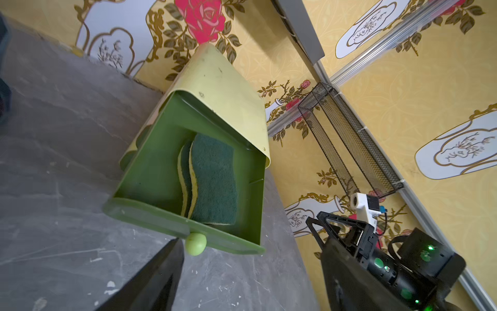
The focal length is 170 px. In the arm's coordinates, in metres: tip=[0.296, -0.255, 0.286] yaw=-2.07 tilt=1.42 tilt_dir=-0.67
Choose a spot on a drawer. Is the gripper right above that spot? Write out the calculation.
Drawer: at (150, 172)
Where the gripper would land: below the image
Offset right in the image: about -0.040 m
Offset up in the image: about 0.109 m
Image right, in the arm's axes = (cos(yaw), sin(yaw)) = (cos(-2.07), sin(-2.07)) = (-0.479, -0.878)
Image up, in the arm's axes = (-sin(yaw), cos(yaw)) = (0.878, -0.479)
Move = offset right * image right + offset up * image up = -0.040 * (-0.479, -0.878) + 0.109 * (0.878, -0.479) = (0.115, -0.017) m
New position = tip + move = (0.296, -0.255) + (0.115, -0.017) = (0.411, -0.272) m
Distance to move = sqrt(0.115^2 + (-0.017)^2) = 0.116 m
Lined up (within 0.02 m)? 0.116 >= 0.02, so no
